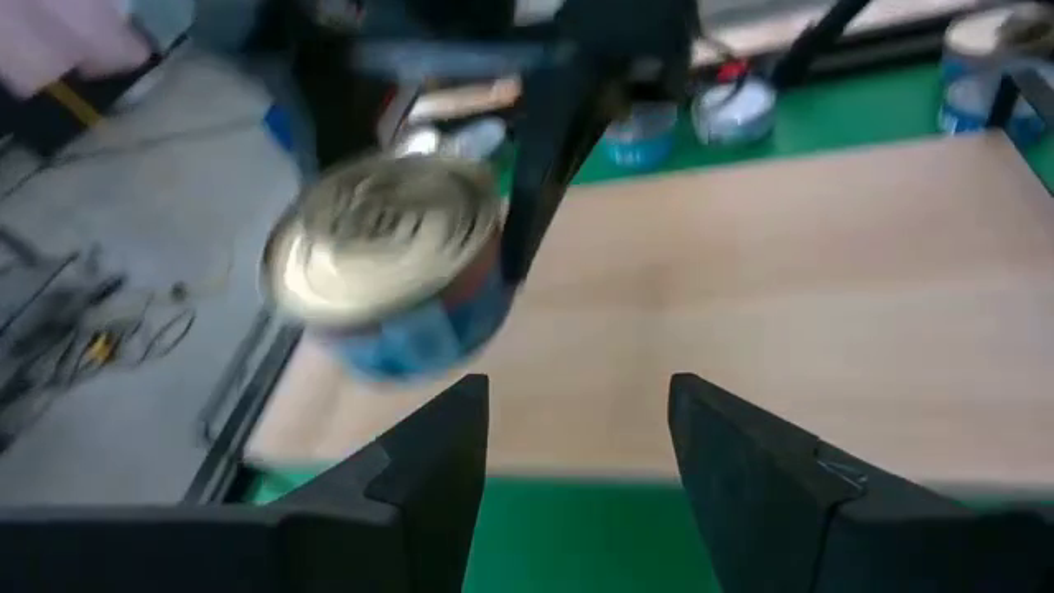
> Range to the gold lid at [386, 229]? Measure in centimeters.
18.1cm
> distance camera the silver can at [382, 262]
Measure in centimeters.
17.1cm
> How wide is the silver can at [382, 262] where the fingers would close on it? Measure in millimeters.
78mm
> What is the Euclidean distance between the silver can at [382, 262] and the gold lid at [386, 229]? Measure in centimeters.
1.6cm
